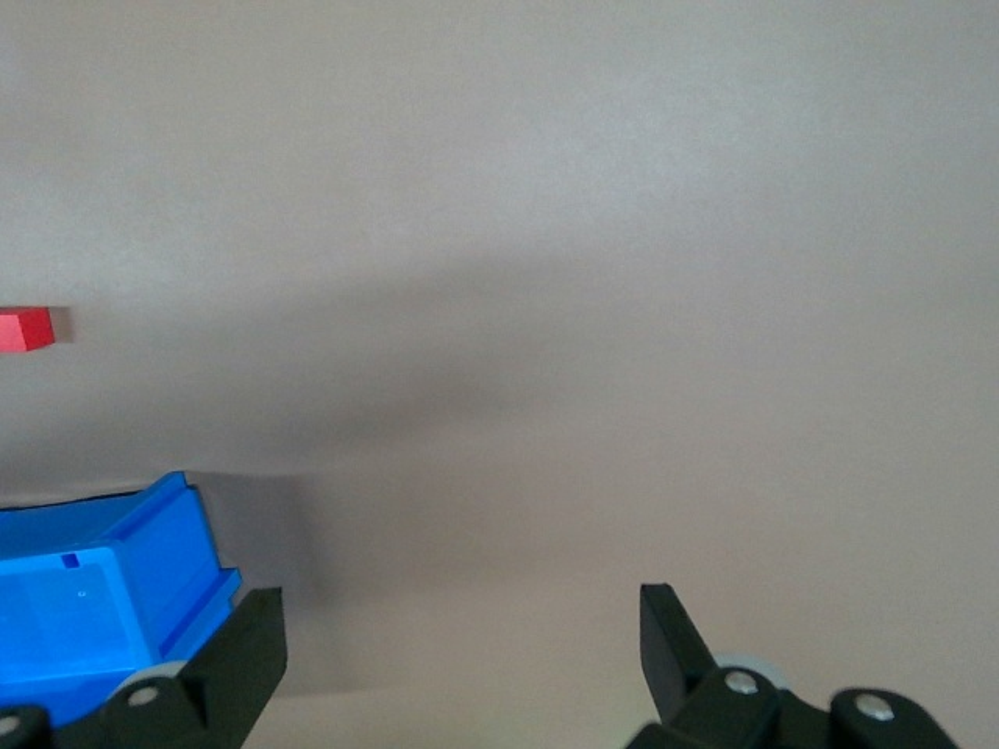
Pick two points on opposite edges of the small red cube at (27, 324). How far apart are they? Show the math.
Actual size: about 3.9 cm
Edges: (27, 308), (27, 350)
Size in the image = 350 - 308 = 42 px
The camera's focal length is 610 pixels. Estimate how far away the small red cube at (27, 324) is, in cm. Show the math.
Depth = focal length * actual size / size in the image = 610 * 3.9 / 42 = 56.6 cm
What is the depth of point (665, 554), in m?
0.610
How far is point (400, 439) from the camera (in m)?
0.590
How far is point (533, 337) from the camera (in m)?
0.558
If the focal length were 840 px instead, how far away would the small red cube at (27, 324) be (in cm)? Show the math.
Depth = focal length * actual size / size in the image = 840 * 3.9 / 42 = 78.0 cm
